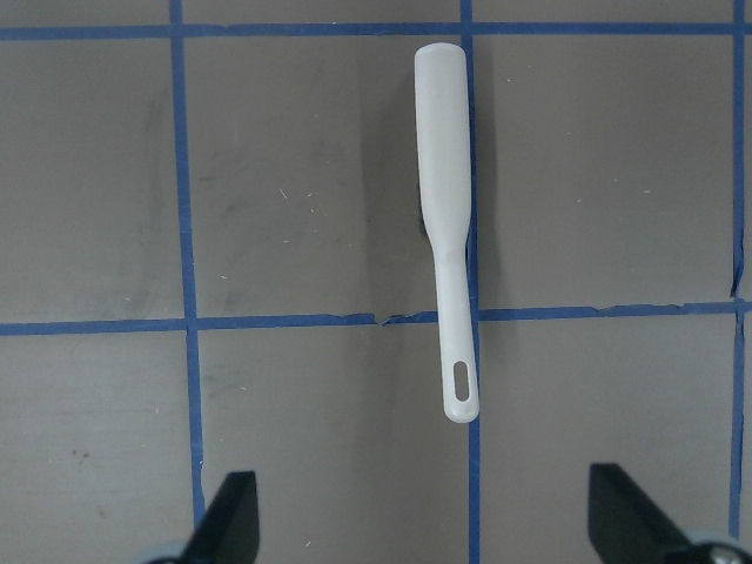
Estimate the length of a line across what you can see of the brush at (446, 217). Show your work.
Actual span ≈ 27.0 cm
Edge pixels: (439, 44), (455, 422)
Span in the image = √((455 - 439)² + (422 - 44)²) = 378 px
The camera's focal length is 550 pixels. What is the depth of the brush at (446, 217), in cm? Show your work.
Distance from the camera = focal length × actual span / span in the image = 550 × 27.0 / 378 = 39.3 cm
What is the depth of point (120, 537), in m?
0.465
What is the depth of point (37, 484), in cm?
45.8
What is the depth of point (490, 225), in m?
0.460
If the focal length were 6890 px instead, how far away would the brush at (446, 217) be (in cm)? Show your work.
Distance from the camera = focal length × actual span / span in the image = 6890 × 27.0 / 378 = 492.1 cm
